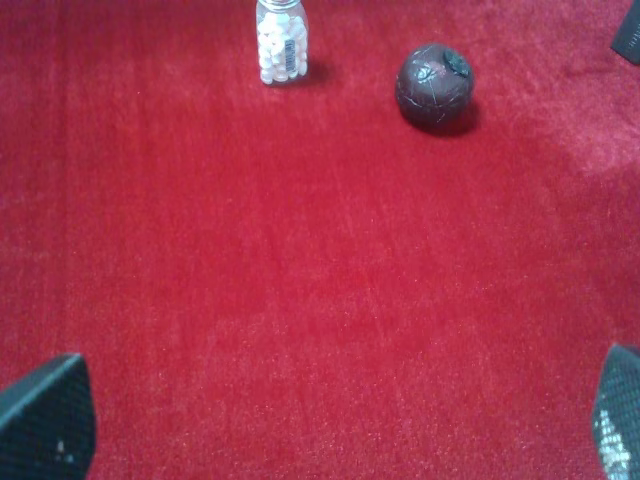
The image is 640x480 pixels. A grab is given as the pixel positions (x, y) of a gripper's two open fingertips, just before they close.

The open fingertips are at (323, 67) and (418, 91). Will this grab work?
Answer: No

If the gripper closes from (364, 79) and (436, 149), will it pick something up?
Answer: No

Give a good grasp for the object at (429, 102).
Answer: [[381, 82], [482, 106]]

